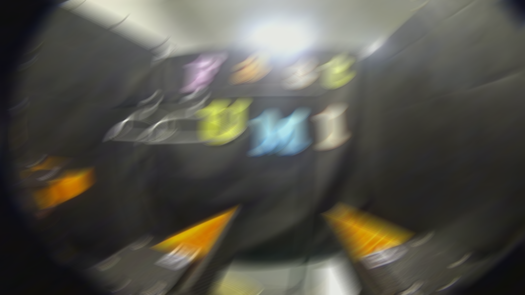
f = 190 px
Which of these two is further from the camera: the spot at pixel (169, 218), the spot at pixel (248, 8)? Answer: The spot at pixel (248, 8)
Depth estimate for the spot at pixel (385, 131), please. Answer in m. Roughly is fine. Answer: Around 0.9 m
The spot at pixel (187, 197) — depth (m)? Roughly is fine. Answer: Around 1.3 m
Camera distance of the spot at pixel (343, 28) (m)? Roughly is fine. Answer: Around 2.0 m
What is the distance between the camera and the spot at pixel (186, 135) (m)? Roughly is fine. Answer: Around 1.3 m
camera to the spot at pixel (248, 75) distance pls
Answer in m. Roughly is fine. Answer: Around 1.3 m
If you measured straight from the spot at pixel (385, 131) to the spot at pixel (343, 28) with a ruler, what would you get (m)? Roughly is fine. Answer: Around 2.3 m
